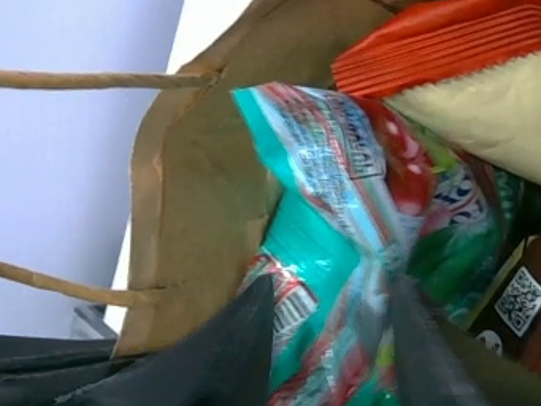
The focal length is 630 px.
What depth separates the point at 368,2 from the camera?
160 mm

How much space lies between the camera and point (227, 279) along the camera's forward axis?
21.2 cm

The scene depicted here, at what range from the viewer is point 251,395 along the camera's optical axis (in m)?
0.09

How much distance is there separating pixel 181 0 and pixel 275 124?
0.52m

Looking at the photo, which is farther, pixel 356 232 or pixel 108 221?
pixel 108 221

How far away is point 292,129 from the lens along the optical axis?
15.1 cm

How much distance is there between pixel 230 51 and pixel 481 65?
0.07 meters

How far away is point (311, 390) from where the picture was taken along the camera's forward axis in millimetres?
175

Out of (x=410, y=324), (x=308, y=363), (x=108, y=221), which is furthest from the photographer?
(x=108, y=221)

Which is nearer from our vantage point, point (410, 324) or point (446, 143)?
point (410, 324)

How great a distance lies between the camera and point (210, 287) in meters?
0.21

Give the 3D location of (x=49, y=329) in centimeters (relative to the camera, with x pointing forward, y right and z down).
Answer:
(67.4, -22.8, 13.2)

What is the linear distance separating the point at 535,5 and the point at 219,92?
8.9 cm

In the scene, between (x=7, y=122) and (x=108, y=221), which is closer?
(x=7, y=122)

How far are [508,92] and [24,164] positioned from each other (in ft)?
1.67

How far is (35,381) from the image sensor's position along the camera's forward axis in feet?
0.54

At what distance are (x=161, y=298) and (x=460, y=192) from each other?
0.311ft

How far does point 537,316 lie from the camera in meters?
0.16

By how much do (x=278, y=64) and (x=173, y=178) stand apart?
47mm

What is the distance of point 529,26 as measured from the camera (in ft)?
0.49

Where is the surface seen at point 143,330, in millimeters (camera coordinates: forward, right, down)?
(191, -38, 38)

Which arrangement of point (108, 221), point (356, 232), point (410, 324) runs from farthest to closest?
point (108, 221)
point (356, 232)
point (410, 324)

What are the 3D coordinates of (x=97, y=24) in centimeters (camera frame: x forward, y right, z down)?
(58.1, -15.4, -16.0)
